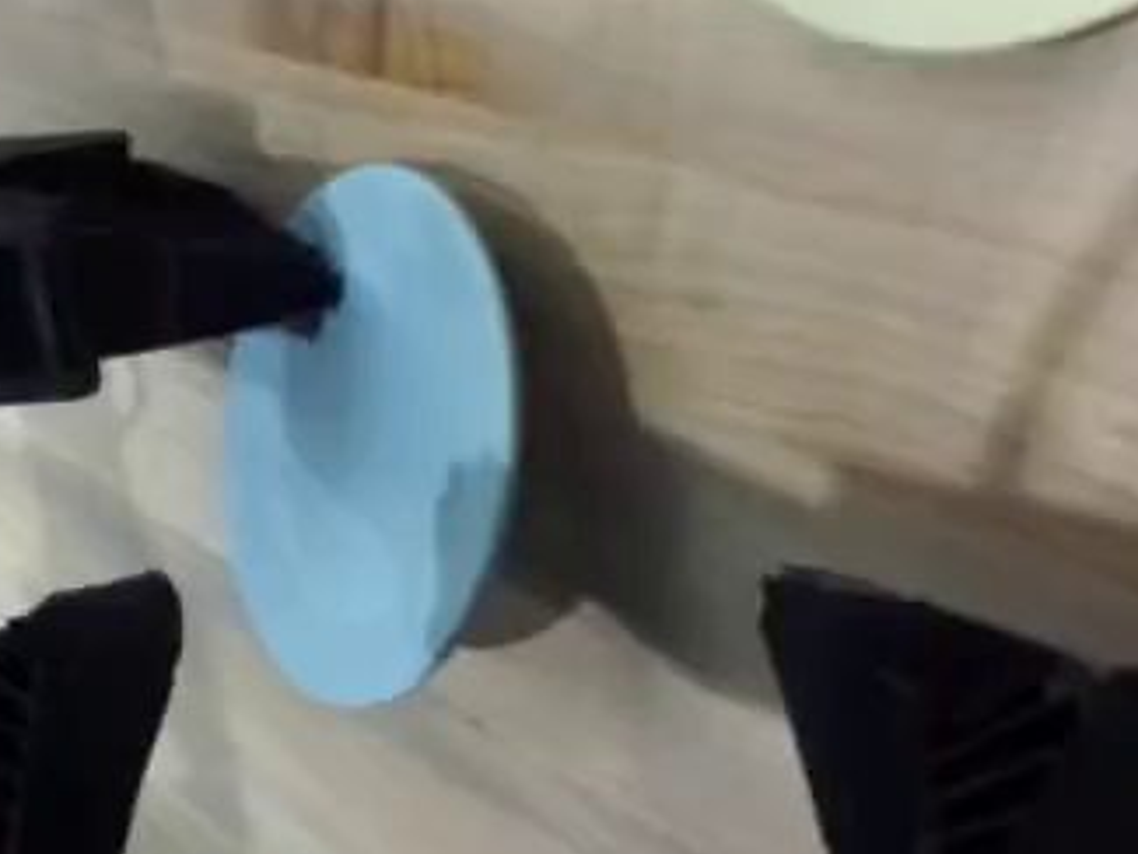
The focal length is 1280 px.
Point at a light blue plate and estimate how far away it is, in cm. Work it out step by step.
Position in the image: (372, 407)
Opposite edges: (371, 166), (371, 701)
Apparent span = 701 - 166 = 535 px
Actual span ≈ 11.1 cm
Depth = focal length * actual span / apparent span = 1280 * 11.1 / 535 = 26.6 cm
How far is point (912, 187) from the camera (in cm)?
20.3
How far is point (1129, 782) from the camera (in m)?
0.13
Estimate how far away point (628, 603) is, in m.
0.26
